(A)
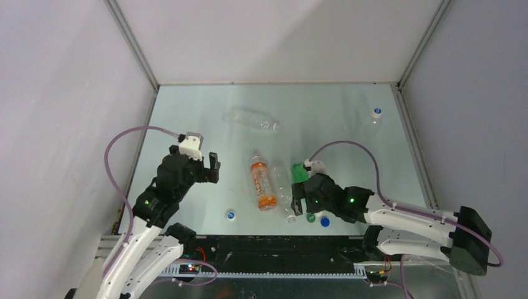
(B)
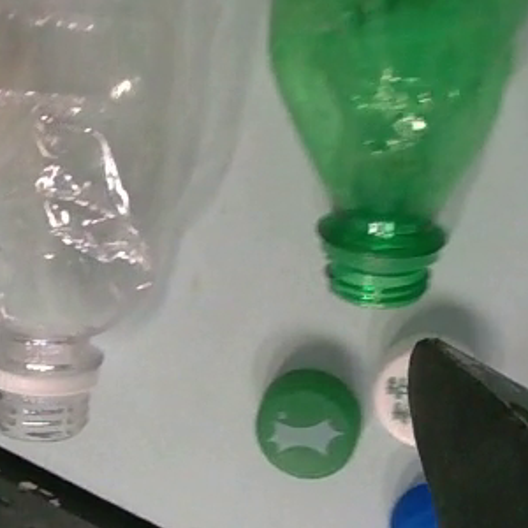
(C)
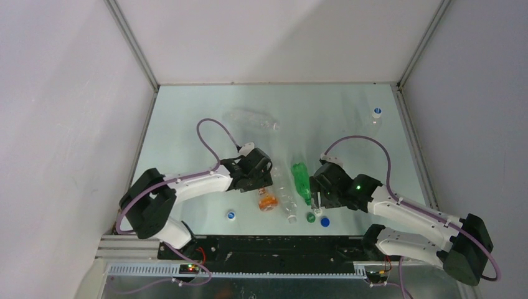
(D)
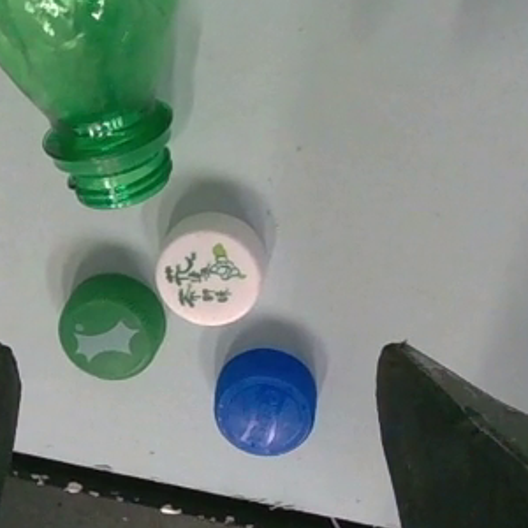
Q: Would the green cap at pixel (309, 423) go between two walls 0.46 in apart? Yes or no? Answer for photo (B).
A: No.
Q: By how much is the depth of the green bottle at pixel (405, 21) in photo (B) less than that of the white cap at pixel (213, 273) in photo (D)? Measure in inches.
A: 1.7 in.
